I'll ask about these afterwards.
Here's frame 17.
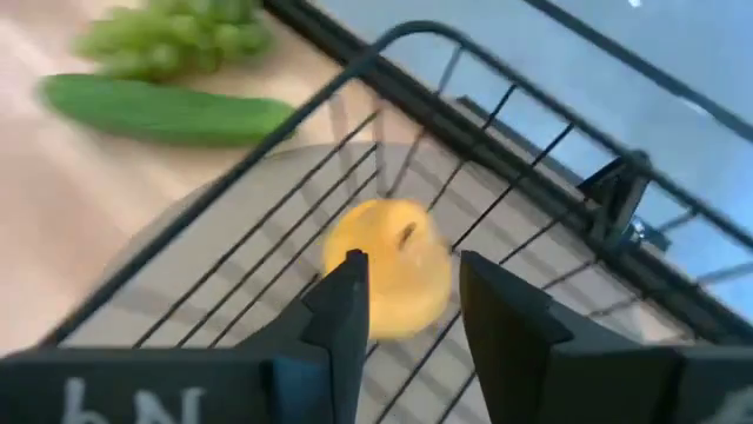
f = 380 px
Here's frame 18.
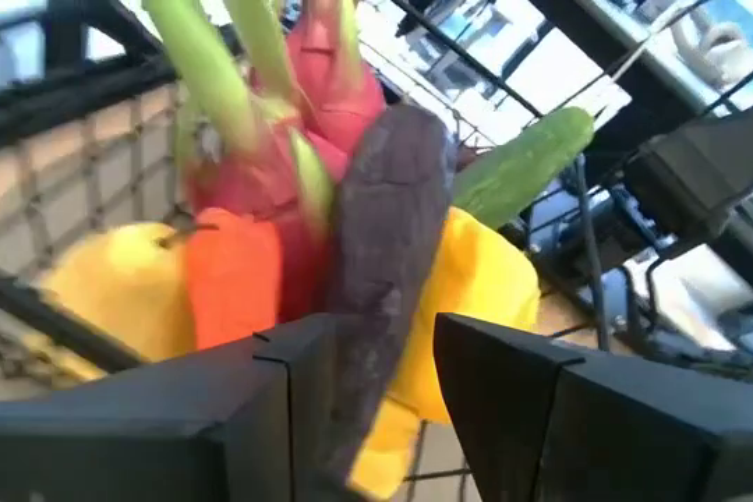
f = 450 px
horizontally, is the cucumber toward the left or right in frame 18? right
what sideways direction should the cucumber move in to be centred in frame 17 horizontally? right
